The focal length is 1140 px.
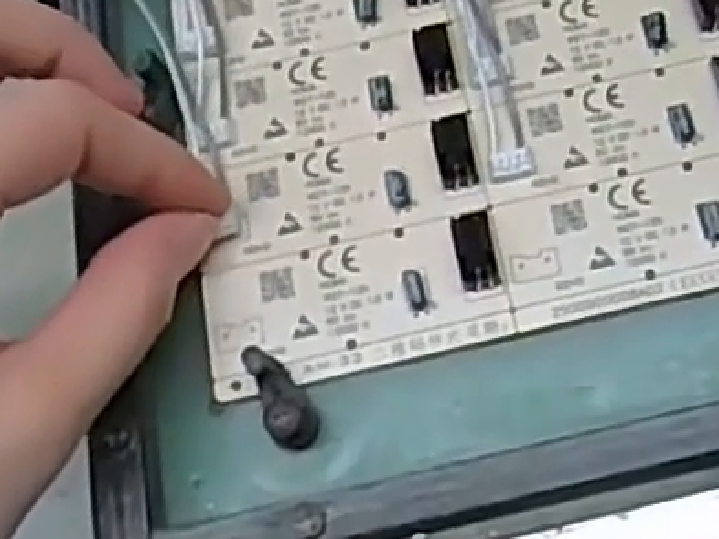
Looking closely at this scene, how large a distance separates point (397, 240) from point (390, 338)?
0.072 ft

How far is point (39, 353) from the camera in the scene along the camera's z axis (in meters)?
0.212

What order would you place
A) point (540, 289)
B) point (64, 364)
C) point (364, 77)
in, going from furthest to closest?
point (364, 77) → point (540, 289) → point (64, 364)

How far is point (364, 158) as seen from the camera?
25.9cm

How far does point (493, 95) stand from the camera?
25.4 cm

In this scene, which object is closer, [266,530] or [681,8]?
[266,530]

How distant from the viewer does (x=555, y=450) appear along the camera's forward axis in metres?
0.222

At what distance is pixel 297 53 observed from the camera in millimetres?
272

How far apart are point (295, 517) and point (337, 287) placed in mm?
50

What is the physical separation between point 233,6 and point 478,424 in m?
0.118

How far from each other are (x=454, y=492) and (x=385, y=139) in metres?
0.082

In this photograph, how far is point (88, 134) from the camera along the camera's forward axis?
0.723ft

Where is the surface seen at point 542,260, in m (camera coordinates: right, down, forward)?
(0.039, -0.002, 0.243)

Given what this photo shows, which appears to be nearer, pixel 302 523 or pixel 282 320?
pixel 302 523

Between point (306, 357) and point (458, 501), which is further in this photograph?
point (306, 357)

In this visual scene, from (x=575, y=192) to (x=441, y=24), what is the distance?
52 mm

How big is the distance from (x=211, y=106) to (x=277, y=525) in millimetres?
97

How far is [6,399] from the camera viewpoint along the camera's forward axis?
20.5cm

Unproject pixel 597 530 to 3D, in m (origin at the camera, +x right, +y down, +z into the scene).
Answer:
(0.046, 0.050, 0.220)

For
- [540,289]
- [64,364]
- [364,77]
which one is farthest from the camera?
[364,77]

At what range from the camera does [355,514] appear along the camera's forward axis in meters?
0.225

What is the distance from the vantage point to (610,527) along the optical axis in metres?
0.219

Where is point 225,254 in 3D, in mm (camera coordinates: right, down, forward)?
(-29, -4, 259)
